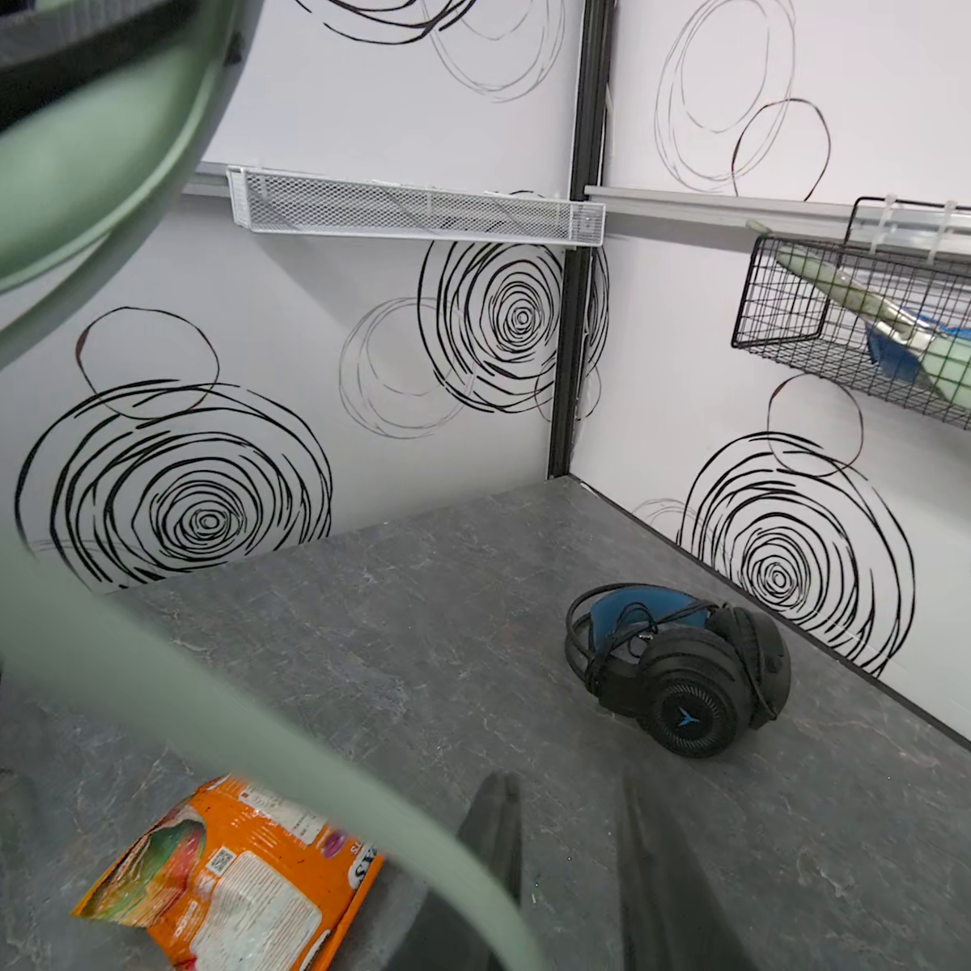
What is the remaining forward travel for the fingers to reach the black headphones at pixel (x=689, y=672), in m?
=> Looks like 0.266 meters.
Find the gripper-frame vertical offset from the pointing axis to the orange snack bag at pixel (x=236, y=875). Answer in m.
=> Move the gripper 0.249 meters down.
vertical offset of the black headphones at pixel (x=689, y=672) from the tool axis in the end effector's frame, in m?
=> It's 0.241 meters down.
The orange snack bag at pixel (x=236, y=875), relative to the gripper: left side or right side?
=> From what I can see, left.
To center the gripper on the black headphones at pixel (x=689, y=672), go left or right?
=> From what I can see, right.
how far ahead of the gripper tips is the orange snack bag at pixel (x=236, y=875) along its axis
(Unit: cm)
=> 12.8 centimeters in the pointing direction.
